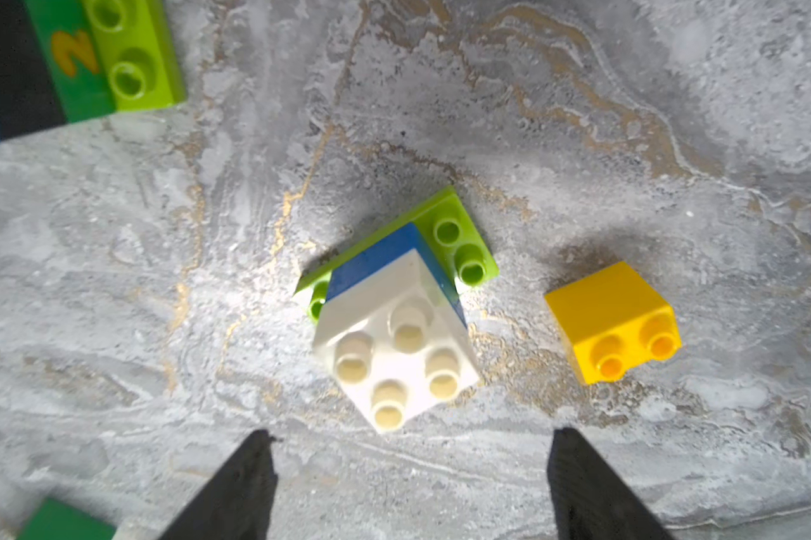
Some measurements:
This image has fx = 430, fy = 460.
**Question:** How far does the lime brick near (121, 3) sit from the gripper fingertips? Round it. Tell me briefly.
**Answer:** Close to 13 cm.

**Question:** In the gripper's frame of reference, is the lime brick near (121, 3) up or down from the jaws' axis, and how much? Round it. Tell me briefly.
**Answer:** The gripper should go 8 cm up.

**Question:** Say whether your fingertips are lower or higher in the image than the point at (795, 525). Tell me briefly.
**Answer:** In the image, the fingertips appear higher than the point at (795, 525).

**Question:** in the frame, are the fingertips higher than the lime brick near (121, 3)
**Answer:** No.

